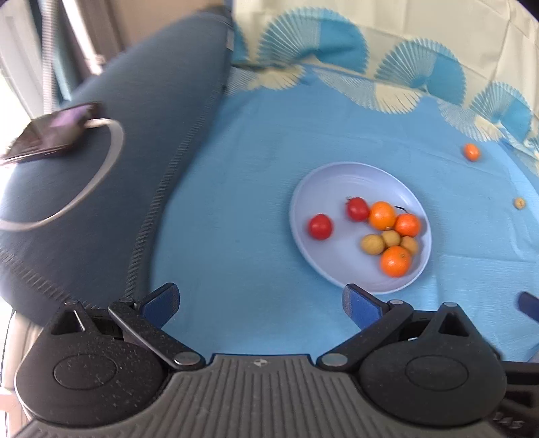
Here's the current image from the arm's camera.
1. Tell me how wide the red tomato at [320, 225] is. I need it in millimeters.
I'd put it at 31 millimeters.
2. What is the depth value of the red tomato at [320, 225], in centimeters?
It's 29 centimeters away.
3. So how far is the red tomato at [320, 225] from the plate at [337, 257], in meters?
About 0.04 meters.
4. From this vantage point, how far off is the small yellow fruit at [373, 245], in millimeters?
About 281 millimeters.
